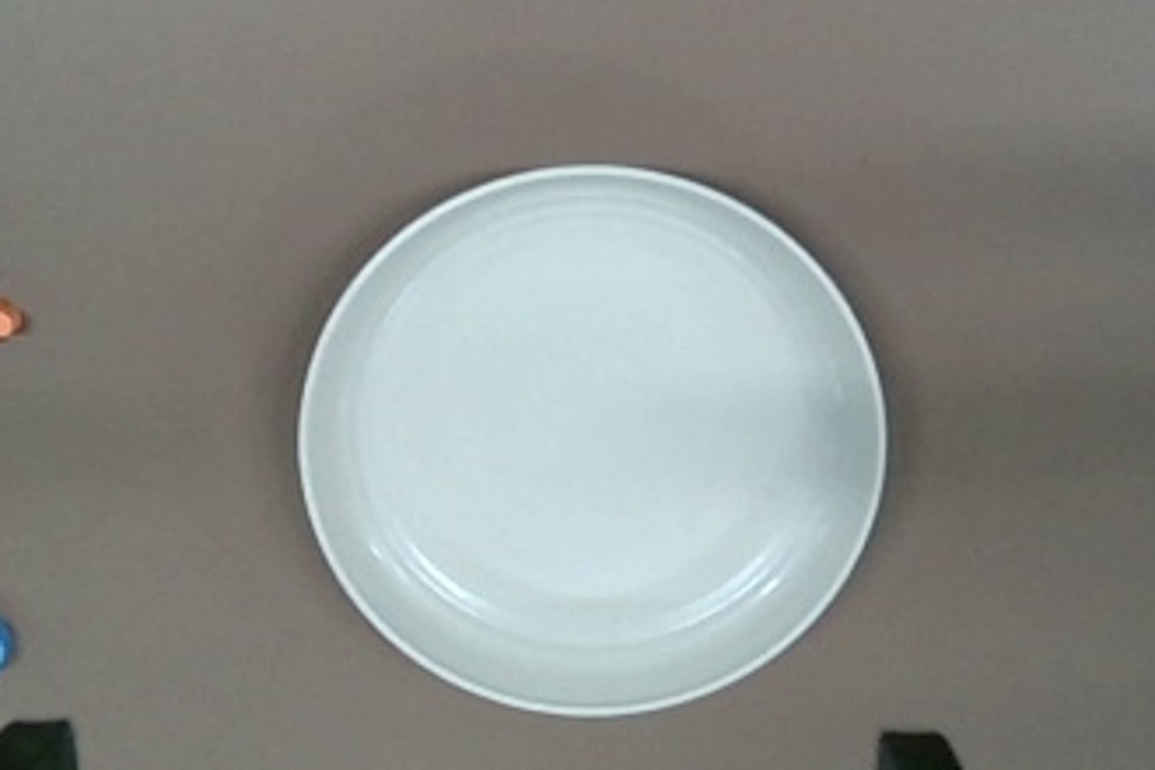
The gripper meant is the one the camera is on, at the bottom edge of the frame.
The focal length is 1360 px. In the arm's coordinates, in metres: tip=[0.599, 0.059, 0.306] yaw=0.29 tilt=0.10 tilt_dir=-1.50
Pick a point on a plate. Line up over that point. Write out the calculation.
Plate: pixel (596, 439)
Where the gripper would land: (557, 251)
Error right in the image ≈ 0.012 m
Error up in the image ≈ -0.069 m
Image right, in the arm's axes = (cos(yaw), sin(yaw)) = (cos(0.29), sin(0.29)) = (0.958, 0.286)
Image up, in the arm's axes = (-sin(yaw), cos(yaw)) = (-0.286, 0.958)
Move = error right × image right + error up × image up = 0.012 × (0.958, 0.286) + (-0.069) × (-0.286, 0.958) = (0.031, -0.063) m
Target = tip + move = (0.599, 0.059) + (0.031, -0.063) = (0.630, -0.004) m
Length of the move = √(0.031² + (-0.063)²) = 0.070 m
Lined up before moving (within 0.02 m)? 0.070 ≥ 0.02, so no
